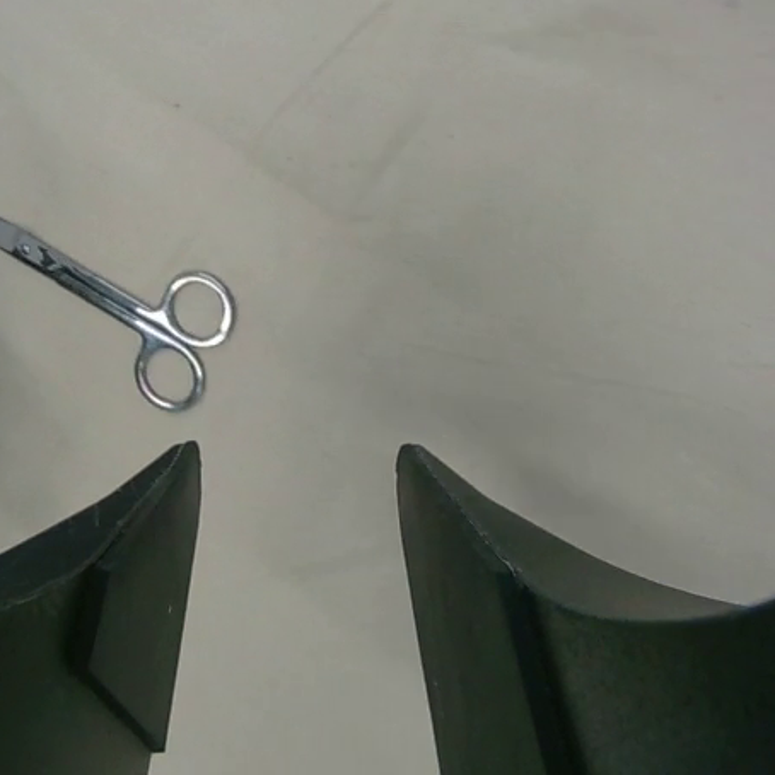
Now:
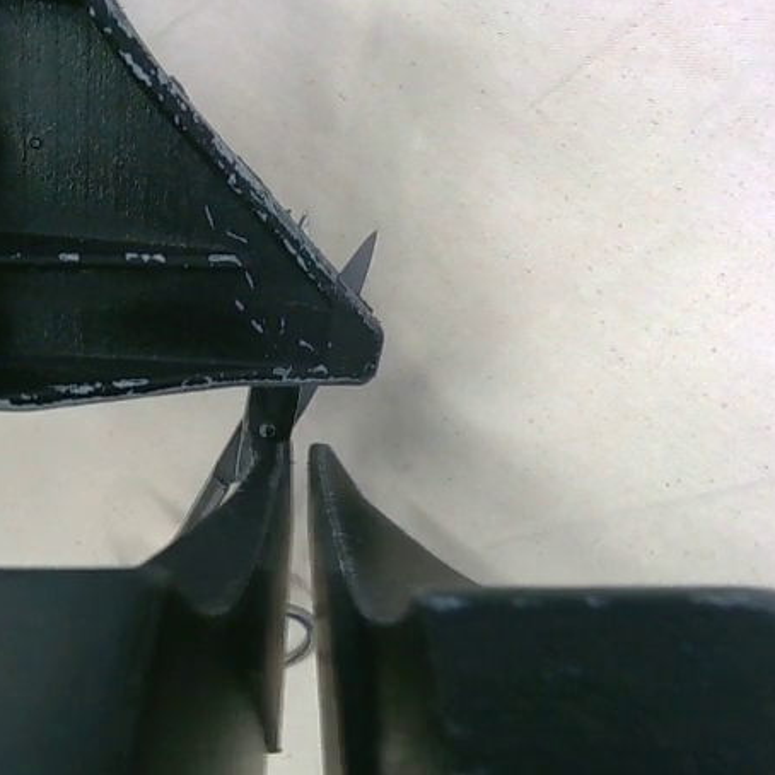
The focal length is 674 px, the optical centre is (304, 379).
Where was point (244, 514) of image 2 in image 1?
on the gripper
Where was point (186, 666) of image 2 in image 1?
on the gripper
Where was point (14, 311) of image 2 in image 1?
out of view
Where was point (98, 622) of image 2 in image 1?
on the gripper
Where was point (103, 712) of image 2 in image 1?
on the gripper
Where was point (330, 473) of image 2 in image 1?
on the gripper
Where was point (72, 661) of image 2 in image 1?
on the gripper
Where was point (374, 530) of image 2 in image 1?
on the gripper
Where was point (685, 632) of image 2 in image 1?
on the gripper
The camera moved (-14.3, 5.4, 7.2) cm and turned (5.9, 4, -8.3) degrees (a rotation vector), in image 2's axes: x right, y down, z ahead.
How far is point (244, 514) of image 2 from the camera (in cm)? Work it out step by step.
Same point in image 1: it moves with the camera, so can't triangulate
Depth ≈ 10.0 cm
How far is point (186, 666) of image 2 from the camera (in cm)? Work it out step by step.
Same point in image 1: it moves with the camera, so can't triangulate
Depth ≈ 4.4 cm
